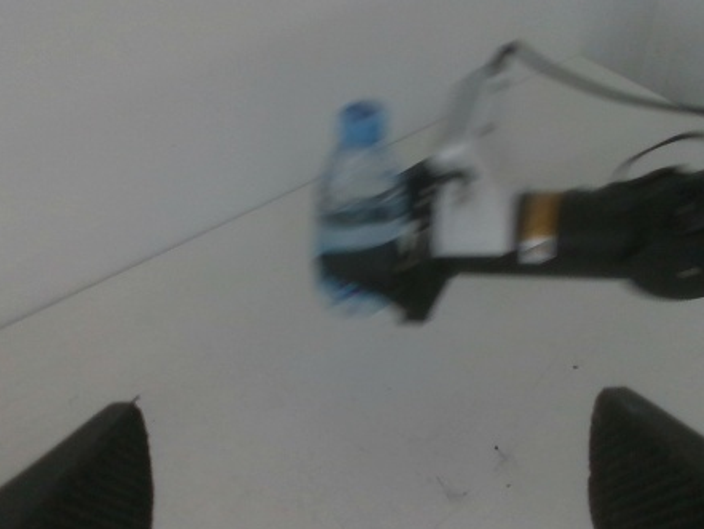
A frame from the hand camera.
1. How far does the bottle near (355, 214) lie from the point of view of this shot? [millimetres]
About 472 mm.
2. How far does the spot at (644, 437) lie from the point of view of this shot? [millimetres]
About 99 mm.
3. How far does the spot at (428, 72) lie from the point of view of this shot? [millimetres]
About 798 mm.
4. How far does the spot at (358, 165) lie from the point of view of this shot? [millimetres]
About 460 mm.
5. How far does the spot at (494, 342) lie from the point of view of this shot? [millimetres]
About 609 mm.
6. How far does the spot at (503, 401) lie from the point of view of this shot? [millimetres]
About 568 mm.
